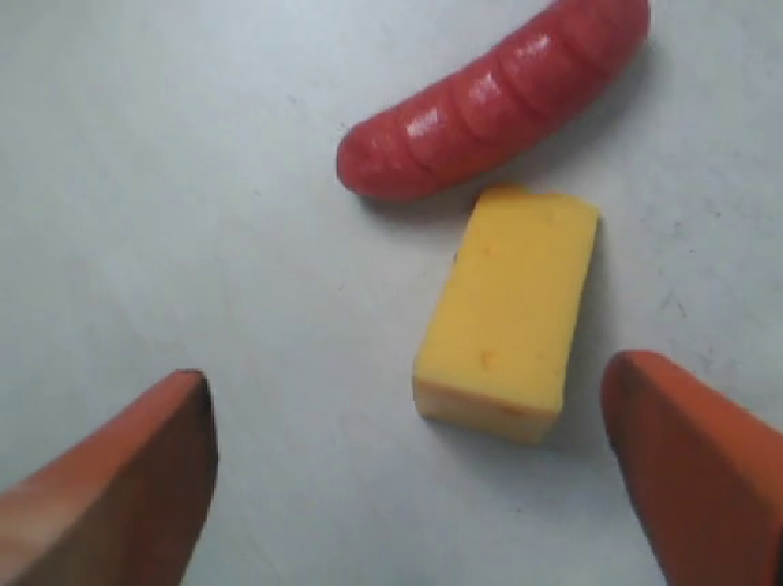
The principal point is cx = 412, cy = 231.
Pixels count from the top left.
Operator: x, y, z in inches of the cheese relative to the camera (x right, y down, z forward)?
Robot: [0.7, 1.1, 5.8]
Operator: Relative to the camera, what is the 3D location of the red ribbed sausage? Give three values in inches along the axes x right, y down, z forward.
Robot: [0.8, -1.3, 6.9]
